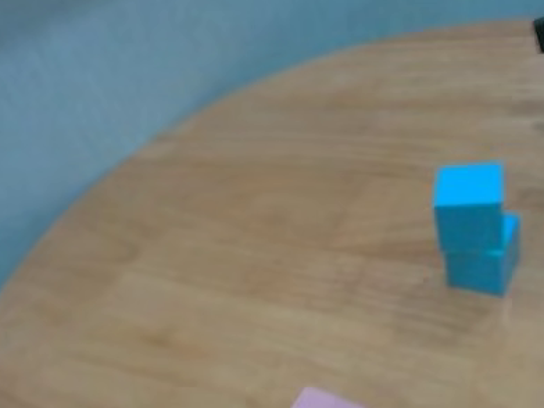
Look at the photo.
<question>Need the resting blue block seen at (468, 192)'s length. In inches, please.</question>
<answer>1.6 inches</answer>
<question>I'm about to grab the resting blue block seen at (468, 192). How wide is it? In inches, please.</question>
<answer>1.1 inches</answer>
